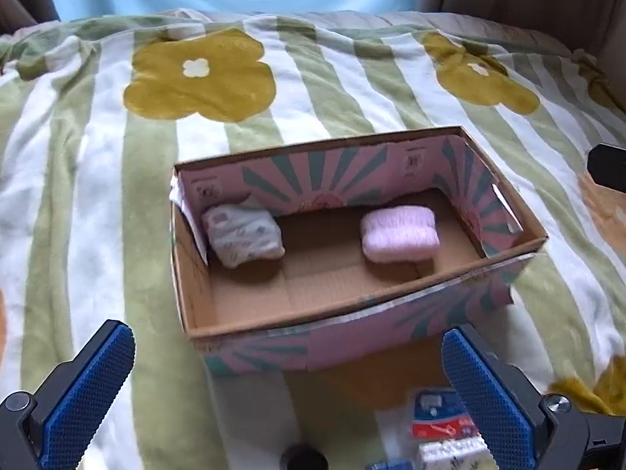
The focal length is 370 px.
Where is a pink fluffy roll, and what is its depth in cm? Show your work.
Pixel: (400, 226)
Opposite edges: (398, 206), (401, 262)
Span in pixels = √((401 - 398)² + (262 - 206)²) = 56 px
Real span ≈ 5.9 cm
Distance = focal length · real span / span in pixels = 370 · 5.9 / 56 = 39.0 cm
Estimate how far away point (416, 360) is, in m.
0.325
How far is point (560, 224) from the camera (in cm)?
42.2
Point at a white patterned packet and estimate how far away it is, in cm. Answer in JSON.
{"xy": [444, 461], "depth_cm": 25.5}
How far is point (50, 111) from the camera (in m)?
0.460
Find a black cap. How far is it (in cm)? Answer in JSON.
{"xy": [303, 464], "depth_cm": 26.5}
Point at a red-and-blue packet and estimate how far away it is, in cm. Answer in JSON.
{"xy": [438, 414], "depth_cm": 28.4}
